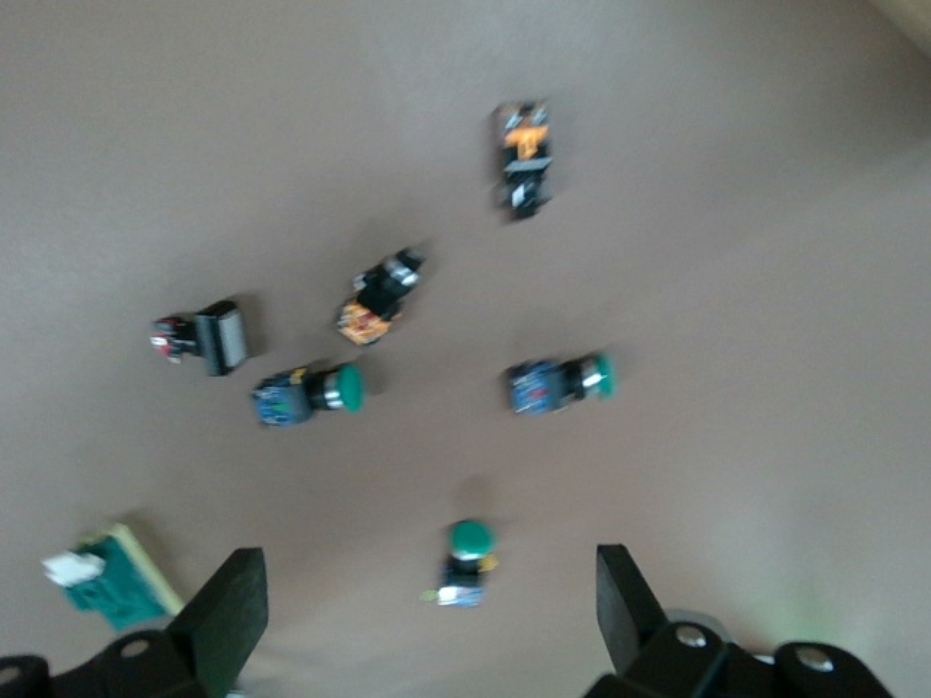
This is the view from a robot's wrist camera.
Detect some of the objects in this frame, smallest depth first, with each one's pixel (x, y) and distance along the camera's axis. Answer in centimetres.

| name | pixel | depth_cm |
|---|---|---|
| small toy figure | [522, 128] | 36.4 |
| small toy figure | [216, 333] | 40.4 |
| small toy figure | [365, 317] | 41.1 |
| small toy figure | [288, 397] | 42.8 |
| small toy figure | [546, 386] | 43.8 |
| small toy figure | [461, 582] | 50.6 |

